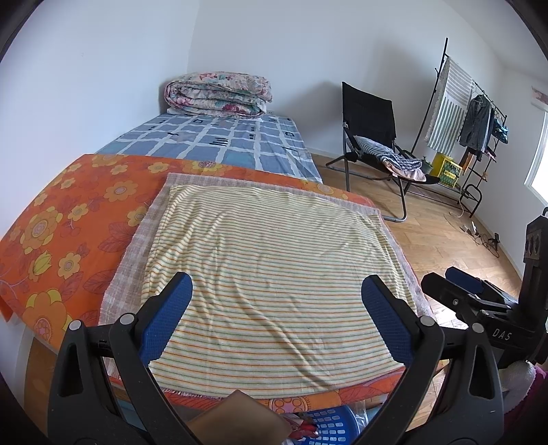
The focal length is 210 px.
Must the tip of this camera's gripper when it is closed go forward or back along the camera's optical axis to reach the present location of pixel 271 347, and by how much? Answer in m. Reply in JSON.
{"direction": "forward", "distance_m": 0.127}

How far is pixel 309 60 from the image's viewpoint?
4.777 feet

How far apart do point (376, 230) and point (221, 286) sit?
45.6 centimetres

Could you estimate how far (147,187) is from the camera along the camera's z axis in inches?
19.13

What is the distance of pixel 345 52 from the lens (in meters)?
1.385

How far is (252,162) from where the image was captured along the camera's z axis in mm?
792

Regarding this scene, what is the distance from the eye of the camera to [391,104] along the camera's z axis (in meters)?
1.589

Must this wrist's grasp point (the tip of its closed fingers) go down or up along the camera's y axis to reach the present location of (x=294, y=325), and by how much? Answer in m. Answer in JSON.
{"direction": "down", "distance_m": 0.136}

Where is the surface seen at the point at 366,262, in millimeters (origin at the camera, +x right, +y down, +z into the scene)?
(212, 109, 446)

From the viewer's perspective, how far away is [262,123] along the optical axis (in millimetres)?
1367

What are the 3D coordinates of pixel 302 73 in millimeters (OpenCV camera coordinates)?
(243, -1242, 1537)

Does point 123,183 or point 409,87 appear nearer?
point 123,183

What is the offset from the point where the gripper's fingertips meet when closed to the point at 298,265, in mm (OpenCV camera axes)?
(47, 61, 263)

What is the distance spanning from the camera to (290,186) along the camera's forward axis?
0.659 meters

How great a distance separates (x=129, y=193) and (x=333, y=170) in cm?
160.5

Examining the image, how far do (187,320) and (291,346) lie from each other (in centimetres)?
15.6

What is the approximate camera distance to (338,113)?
68.78 inches

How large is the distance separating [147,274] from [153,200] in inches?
8.93

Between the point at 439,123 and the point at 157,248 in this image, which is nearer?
the point at 157,248

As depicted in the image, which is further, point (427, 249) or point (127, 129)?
point (427, 249)

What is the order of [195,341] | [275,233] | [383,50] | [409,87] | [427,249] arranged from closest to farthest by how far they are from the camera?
[195,341] → [275,233] → [427,249] → [383,50] → [409,87]

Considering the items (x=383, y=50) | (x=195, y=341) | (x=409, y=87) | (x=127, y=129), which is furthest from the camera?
(x=409, y=87)

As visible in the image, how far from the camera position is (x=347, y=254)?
45.1 cm

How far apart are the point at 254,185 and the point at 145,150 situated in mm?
518

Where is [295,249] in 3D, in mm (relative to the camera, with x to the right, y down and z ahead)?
(43, 70, 425)

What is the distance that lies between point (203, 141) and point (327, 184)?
37.97 inches

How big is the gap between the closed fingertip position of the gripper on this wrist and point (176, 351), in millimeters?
216
